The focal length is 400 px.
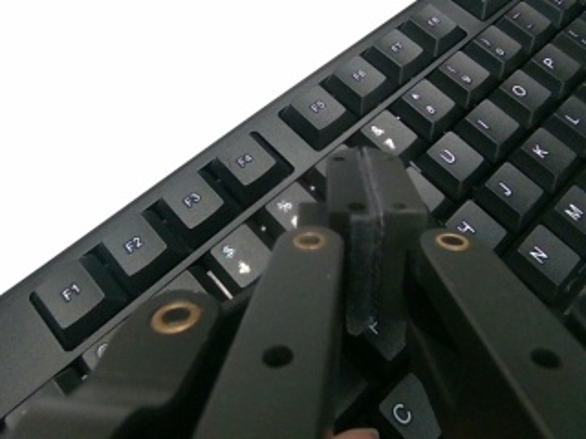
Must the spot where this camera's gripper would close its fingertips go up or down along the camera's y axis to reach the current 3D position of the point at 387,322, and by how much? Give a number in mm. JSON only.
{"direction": "down", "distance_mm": 29}

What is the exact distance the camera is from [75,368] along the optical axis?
0.333ft

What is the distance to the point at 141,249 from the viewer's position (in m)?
0.108

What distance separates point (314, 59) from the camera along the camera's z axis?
0.162 m

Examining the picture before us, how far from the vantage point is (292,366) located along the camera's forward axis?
0.051 metres

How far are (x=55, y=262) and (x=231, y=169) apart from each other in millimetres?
52

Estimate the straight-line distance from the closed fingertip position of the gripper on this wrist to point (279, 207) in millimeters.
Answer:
19

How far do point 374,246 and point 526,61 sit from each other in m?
0.107

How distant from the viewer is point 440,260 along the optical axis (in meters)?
0.067

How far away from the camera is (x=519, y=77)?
0.415 feet

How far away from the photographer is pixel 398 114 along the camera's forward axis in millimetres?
126

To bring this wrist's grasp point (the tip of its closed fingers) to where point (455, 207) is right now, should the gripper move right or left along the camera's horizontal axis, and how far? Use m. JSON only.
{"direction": "right", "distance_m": 0.033}

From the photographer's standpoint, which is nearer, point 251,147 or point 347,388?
point 347,388

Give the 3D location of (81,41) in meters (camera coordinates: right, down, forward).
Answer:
(-0.085, -0.073, 0.170)

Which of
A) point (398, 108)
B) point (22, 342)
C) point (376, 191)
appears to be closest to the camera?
point (376, 191)

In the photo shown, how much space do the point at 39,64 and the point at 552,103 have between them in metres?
0.191

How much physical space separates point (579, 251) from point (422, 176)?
0.049 m

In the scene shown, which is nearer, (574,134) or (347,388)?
(347,388)

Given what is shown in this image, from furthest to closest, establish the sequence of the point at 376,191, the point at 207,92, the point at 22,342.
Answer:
the point at 207,92
the point at 22,342
the point at 376,191

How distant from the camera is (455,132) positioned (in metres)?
0.122

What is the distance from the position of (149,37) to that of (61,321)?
0.396 feet

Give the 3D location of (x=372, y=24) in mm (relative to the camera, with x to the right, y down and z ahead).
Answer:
(35, -84, 169)

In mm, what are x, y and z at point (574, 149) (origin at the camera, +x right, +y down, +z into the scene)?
(89, -22, 117)

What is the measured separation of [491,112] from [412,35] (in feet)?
0.133

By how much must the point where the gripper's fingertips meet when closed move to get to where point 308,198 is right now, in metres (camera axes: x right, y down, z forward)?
(-0.011, -0.001, 0.005)

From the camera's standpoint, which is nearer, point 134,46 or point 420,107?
point 420,107

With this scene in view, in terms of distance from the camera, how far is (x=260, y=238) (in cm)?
10.8
